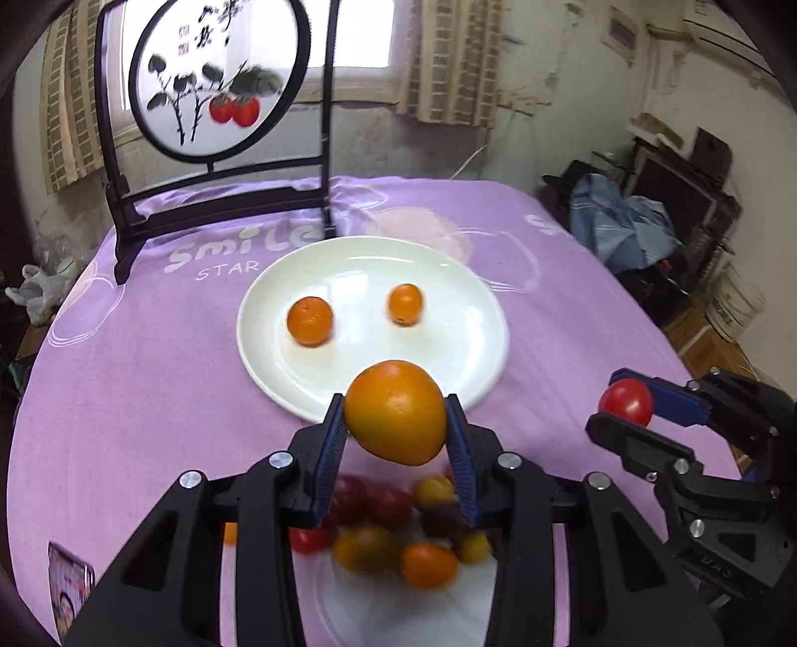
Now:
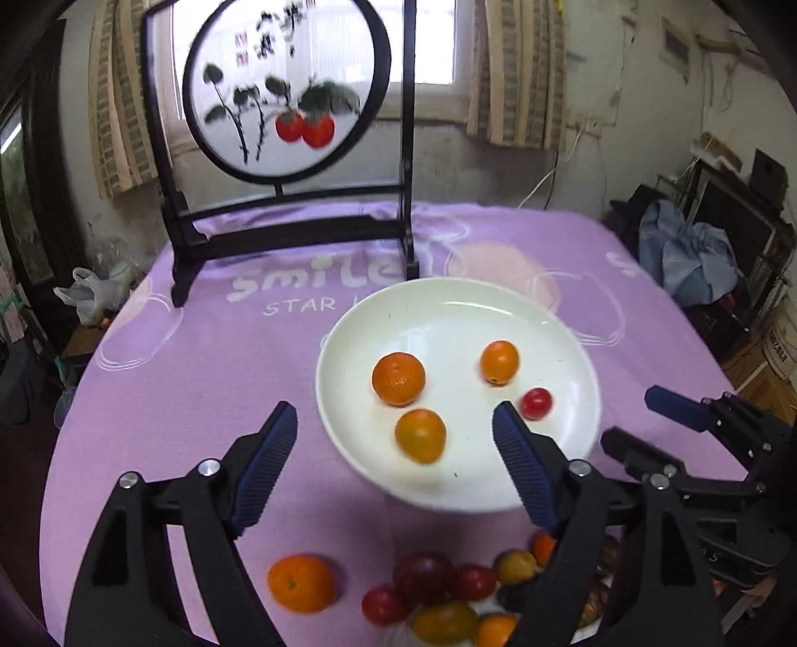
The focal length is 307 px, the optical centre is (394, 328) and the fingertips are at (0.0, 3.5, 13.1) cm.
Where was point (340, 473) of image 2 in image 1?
[262, 408]
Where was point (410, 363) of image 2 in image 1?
[318, 304]
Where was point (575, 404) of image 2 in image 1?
[482, 340]
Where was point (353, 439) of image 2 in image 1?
[273, 376]
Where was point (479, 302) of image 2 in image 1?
[388, 255]
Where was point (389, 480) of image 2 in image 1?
[301, 405]
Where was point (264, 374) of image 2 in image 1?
[195, 330]
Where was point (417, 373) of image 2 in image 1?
[325, 312]
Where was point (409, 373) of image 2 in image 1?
[317, 312]
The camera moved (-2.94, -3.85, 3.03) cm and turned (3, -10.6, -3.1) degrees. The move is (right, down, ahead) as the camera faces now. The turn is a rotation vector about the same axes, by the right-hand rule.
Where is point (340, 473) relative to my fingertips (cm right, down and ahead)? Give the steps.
In image 1: (262, 408)
Lens distortion: too large to triangulate
Depth by eye ≈ 22.0 cm
Right of the camera ≈ -4.2 cm
Down from the camera ≈ 11.5 cm
From the fingertips = (right, down, depth) - fingertips = (-4.2, 11.5, 22.0) - (0.0, 3.5, 13.1) = (-4.2, 8.0, 8.9) cm
Between the fingers? no
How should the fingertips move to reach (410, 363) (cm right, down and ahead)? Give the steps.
In image 1: (318, 304)
Lens distortion: small
With the camera's turn undone = (318, 304) rotated by (-3, 10.6, 3.1) degrees = (377, 318)
Parallax in y = 318 - 363 = -45 px
Pixels from centre = 318 - 328 = -10 px
Depth = (focal length × move down - pixels from centre × move ahead) / parallax = (307 × (-3.85) - (-10) × 3.03) / (-45) = (-1181.95 - (-30.3)) / (-45) = -1151.65 / (-45) = 25.6 cm
Right of the camera = (x - centre x) × depth / focal length = (410 - 394) × 25.6 / 307 = 1.3 cm
Down from the camera = (y - centre y) × depth / focal length = (363 - 328) × 25.6 / 307 = 2.9 cm
From the fingertips = (right, down, depth) - fingertips = (1.3, 2.9, 25.6) - (0.0, 3.5, 13.1) = (1.3, -0.6, 12.5) cm
Between the fingers? no
